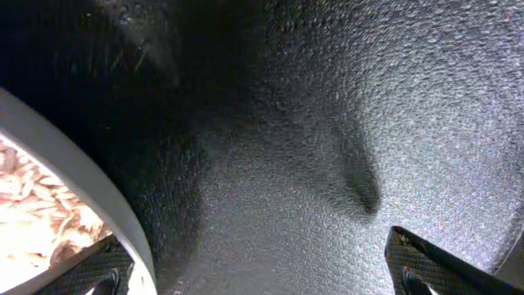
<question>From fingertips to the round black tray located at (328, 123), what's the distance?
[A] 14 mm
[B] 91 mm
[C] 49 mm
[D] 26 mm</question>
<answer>[C] 49 mm</answer>
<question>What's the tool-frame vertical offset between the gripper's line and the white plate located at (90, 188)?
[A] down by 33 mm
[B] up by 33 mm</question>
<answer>[B] up by 33 mm</answer>
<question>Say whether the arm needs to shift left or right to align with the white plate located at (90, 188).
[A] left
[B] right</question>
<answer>[A] left</answer>
